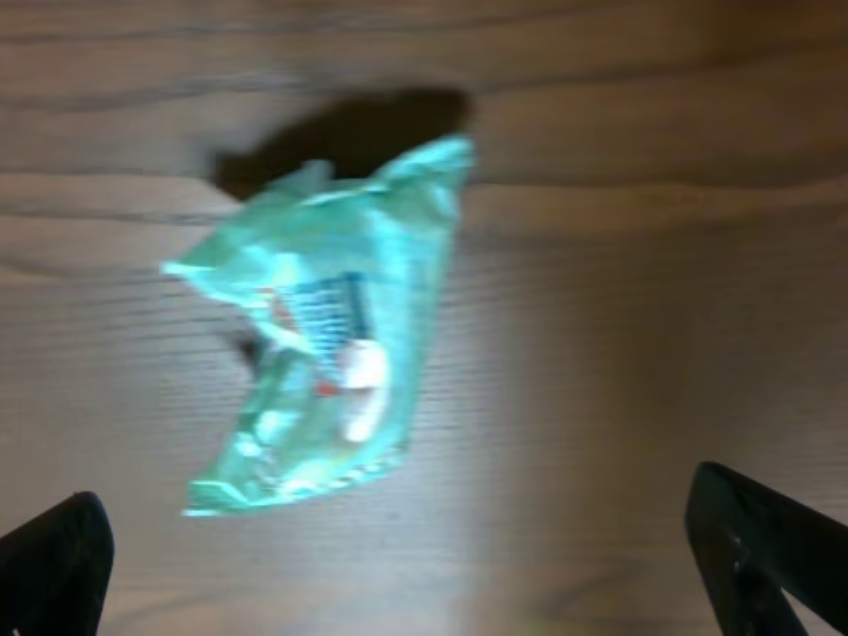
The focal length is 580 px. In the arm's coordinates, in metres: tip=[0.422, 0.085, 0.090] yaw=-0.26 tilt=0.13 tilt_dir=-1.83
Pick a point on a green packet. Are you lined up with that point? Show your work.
Green packet: pixel (327, 255)
Where the gripper would land: (381, 333)
Gap right in the picture ≈ -0.013 m
Gap up in the picture ≈ 0.020 m
Picture right, in the arm's axes = (cos(yaw), sin(yaw)) = (cos(-0.26), sin(-0.26)) = (0.966, -0.257)
Picture up, in the arm's axes = (-sin(yaw), cos(yaw)) = (0.257, 0.966)
Move = gap right × picture right + gap up × picture up = -0.013 × (0.966, -0.257) + 0.020 × (0.257, 0.966) = (-0.007, 0.023) m
New position = tip + move = (0.422, 0.085) + (-0.007, 0.023) = (0.415, 0.108) m
Distance to move = √((-0.007)² + 0.023²) = 0.024 m
Lined up (within 0.02 m)? 0.024 ≥ 0.02, so no
